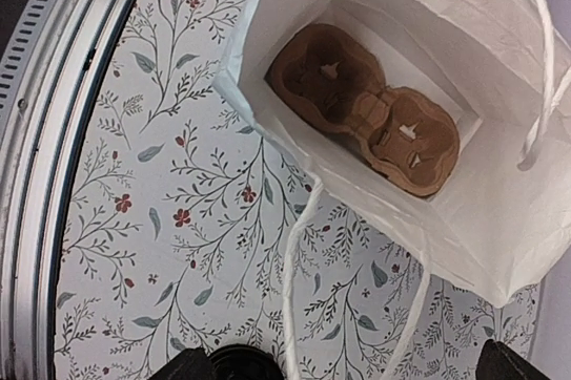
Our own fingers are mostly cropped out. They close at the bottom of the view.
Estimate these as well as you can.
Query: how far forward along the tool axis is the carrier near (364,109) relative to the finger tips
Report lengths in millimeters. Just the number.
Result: 204
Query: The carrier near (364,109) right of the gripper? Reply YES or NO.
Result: YES
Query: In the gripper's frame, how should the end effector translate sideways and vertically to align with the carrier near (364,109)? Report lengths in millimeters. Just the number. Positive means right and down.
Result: (19, -25)
